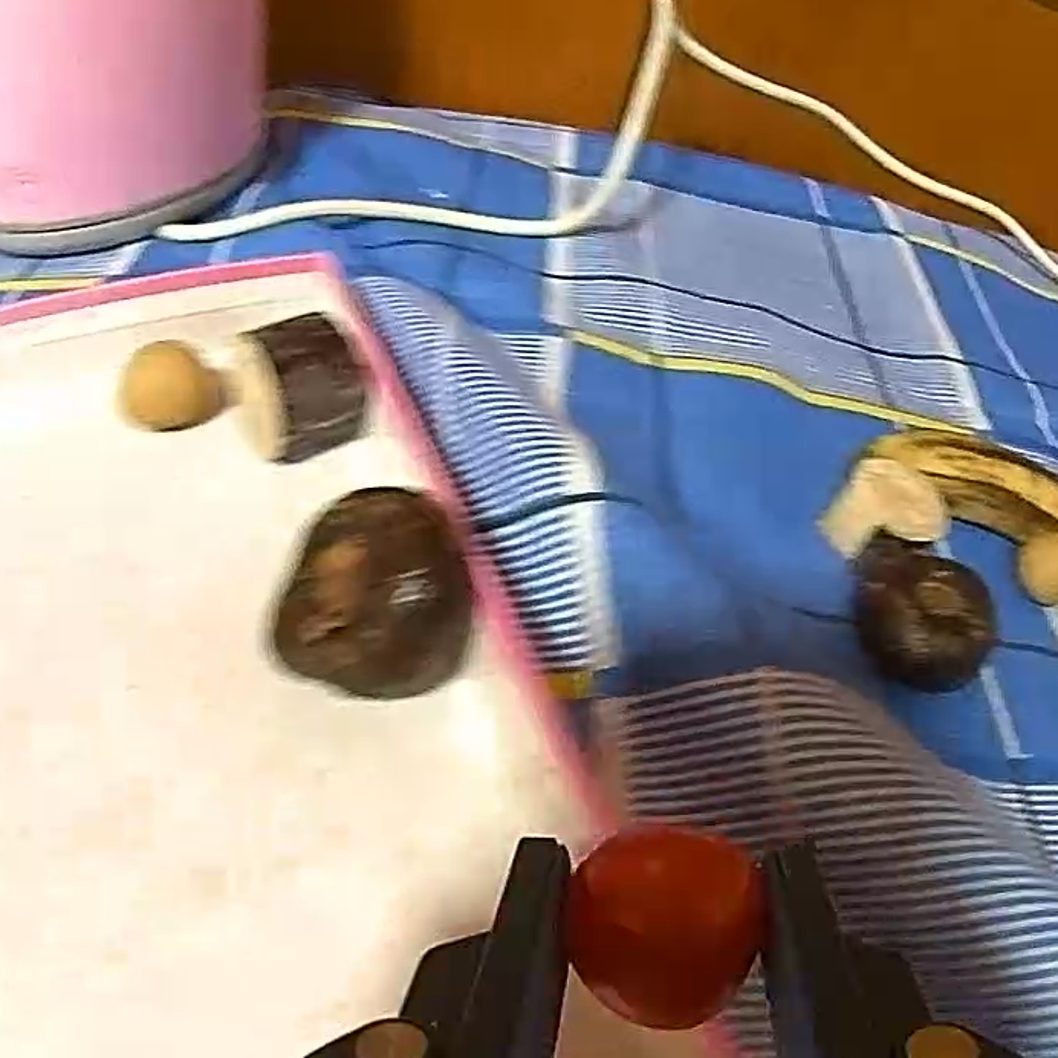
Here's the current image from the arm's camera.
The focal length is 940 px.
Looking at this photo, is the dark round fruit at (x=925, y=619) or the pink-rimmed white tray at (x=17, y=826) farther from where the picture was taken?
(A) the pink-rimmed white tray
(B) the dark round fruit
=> (B)
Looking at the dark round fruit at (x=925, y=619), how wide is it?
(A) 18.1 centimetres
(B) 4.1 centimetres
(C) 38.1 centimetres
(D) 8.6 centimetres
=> (B)
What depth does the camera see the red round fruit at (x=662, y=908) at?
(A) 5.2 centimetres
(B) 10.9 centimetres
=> (B)
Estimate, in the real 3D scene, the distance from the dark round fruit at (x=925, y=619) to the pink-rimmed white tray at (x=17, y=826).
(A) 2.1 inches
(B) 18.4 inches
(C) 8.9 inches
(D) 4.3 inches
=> (C)
